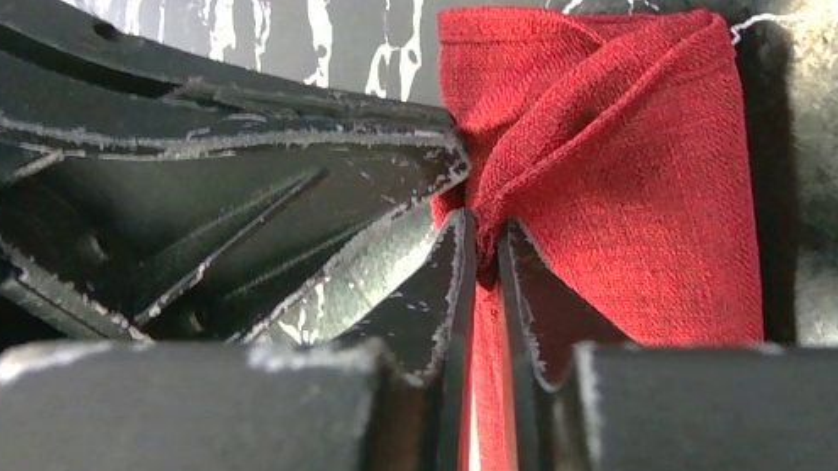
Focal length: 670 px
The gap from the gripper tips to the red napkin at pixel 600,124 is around 1.3 in.
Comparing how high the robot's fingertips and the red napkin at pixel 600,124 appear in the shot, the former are lower.
